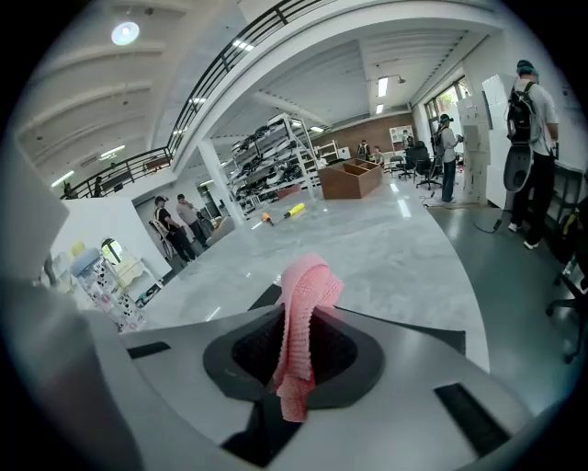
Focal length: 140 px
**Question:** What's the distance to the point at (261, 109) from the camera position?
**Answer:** 236.5 cm.

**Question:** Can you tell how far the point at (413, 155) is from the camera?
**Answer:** 272.3 cm.

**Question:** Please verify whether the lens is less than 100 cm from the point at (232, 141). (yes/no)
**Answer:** No.

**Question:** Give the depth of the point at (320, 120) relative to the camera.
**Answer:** 398.7 cm.

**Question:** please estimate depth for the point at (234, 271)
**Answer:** 28.3 cm.

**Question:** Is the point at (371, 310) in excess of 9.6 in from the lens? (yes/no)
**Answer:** No.

